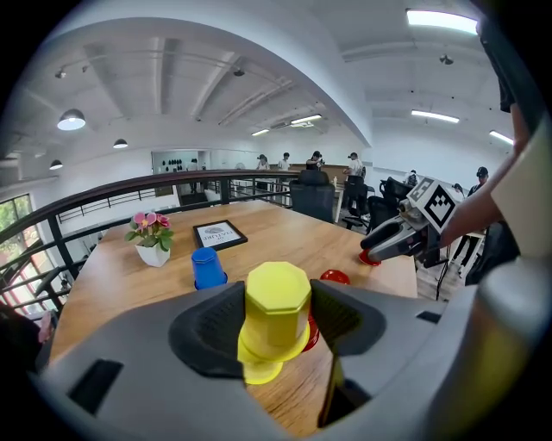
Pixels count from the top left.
closer to viewer pixel (228, 214) vs pixel (304, 172):
pixel (228, 214)
closer to viewer pixel (365, 315) vs pixel (165, 143):
pixel (365, 315)
closer to viewer pixel (250, 147) vs pixel (258, 205):
pixel (258, 205)
depth at pixel (310, 230) (centimetres):
53
straight-line distance pixel (228, 214) to pixel (165, 143) (centimetres):
556
3D distance between pixel (310, 230) and pixel (250, 147) (centimetres):
633
straight-line distance pixel (304, 172) to pixel (365, 315) (centimetres):
139
